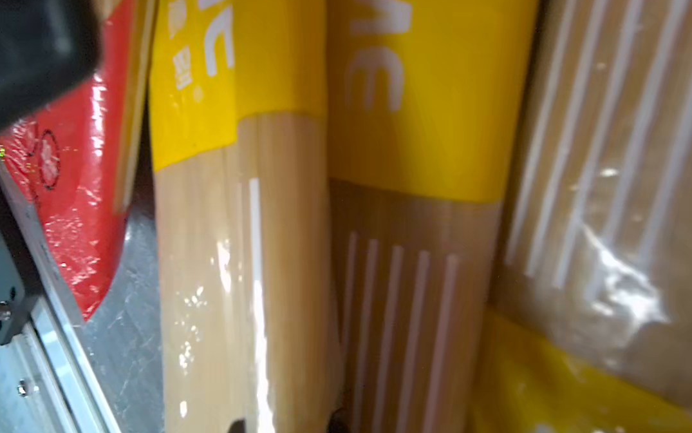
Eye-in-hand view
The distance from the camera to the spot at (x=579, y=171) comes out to 8.9 cm.
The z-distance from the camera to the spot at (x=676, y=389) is 8.4 cm.
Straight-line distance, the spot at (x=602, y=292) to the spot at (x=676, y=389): 1.7 cm.
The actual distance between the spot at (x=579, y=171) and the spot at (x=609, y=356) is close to 3.2 cm.
